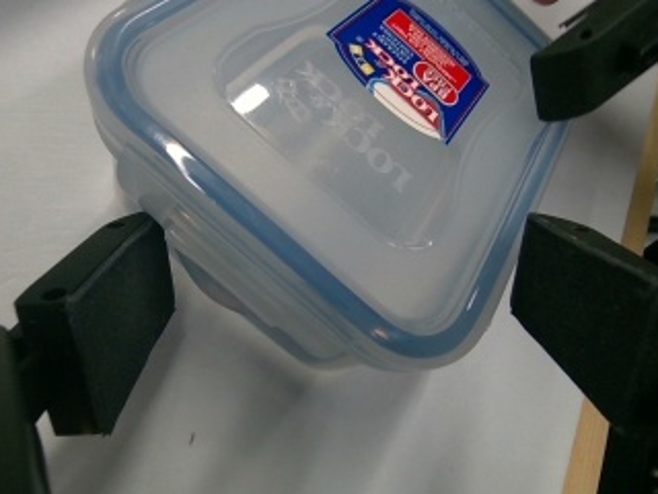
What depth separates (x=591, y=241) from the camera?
3.26 inches

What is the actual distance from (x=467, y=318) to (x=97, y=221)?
0.094 metres

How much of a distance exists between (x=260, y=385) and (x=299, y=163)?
65 mm

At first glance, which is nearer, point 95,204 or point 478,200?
point 478,200

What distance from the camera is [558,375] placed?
0.161m

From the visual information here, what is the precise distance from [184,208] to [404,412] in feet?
0.300

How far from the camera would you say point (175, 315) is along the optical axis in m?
0.114

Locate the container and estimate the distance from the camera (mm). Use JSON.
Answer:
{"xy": [319, 175], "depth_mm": 79}

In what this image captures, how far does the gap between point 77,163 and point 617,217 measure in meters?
0.230

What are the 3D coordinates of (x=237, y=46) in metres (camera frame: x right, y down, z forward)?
(-0.017, -0.038, 0.083)

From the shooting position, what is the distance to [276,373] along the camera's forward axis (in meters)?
0.119

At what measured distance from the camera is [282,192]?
0.074 meters

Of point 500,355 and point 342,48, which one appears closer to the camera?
point 342,48

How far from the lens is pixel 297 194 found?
2.97 inches

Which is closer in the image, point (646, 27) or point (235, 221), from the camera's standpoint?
point (235, 221)

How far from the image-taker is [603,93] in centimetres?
11.0

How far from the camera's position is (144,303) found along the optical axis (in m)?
0.084

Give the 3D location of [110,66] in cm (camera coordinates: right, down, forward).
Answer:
(-3.5, -2.8, 6.9)
